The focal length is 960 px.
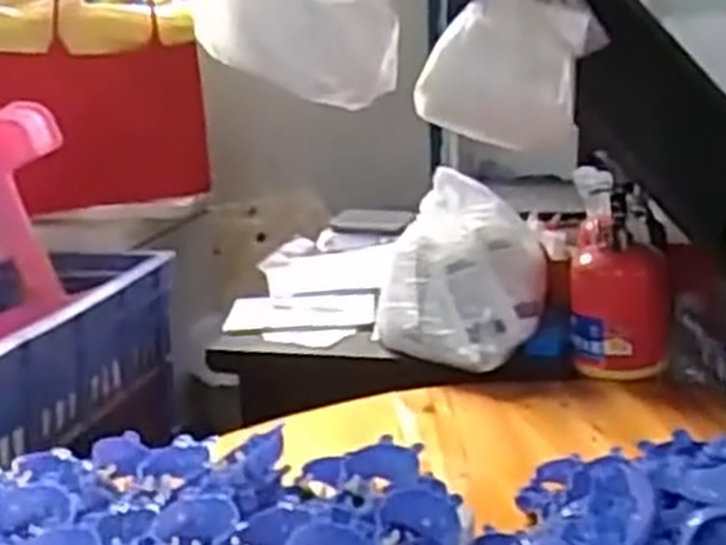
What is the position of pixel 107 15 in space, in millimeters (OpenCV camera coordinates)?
(-463, -469, 1821)

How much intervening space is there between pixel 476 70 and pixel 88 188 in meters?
0.970

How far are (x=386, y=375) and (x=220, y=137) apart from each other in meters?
1.388

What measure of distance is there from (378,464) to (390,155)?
1.770m

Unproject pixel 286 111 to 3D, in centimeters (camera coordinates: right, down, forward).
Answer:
(-19.5, -41.4, 252.0)

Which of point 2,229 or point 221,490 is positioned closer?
point 221,490

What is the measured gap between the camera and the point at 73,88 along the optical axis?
72.62 inches

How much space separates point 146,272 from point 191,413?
81.1 centimetres

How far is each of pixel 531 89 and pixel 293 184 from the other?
4.670ft

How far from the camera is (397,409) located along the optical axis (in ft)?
3.979

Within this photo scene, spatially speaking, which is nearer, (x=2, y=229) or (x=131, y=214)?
(x=2, y=229)

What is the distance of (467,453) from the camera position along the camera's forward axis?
3.449ft

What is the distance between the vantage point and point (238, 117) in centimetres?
252.9

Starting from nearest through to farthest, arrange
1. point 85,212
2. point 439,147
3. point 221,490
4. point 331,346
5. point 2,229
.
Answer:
point 221,490, point 331,346, point 2,229, point 85,212, point 439,147

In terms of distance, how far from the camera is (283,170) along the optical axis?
2.543 meters

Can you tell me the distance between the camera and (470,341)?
1263mm

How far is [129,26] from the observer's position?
6.037ft

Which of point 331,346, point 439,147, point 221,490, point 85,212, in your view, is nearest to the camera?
point 221,490

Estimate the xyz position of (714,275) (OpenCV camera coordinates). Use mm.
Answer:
(553, 4, 1471)

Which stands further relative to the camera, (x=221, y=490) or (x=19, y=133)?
(x=19, y=133)

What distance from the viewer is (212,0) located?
126.5 centimetres

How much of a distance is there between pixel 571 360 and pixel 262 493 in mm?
614

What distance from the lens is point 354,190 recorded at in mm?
2535
